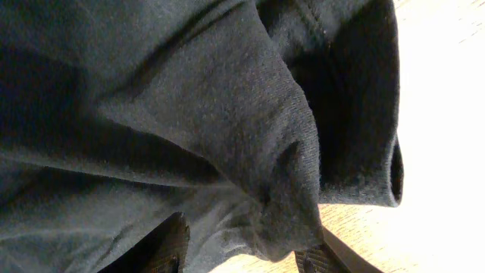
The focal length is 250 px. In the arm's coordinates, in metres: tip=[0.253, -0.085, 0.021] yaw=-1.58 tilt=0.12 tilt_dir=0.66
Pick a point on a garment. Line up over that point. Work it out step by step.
Garment: pixel (202, 108)
Going straight down, the gripper lands at: (244, 185)
Gap right in the image ≈ -0.017 m
Gap up in the image ≈ 0.041 m
Image right, in the arm's axes = (cos(yaw), sin(yaw)) = (cos(-1.58), sin(-1.58)) = (-0.009, -1.000)
Image up, in the arm's axes = (-sin(yaw), cos(yaw)) = (1.000, -0.009)
Move = gap right · image right + gap up · image up = -0.017 · (-0.009, -1.000) + 0.041 · (1.000, -0.009) = (0.041, 0.017) m
Goal = tip + move = (0.253, -0.085) + (0.041, 0.017) = (0.294, -0.068) m
Length of the move = √(0.041² + 0.017²) = 0.044 m
Lined up already (within 0.02 m)? 0.044 ≥ 0.02, so no
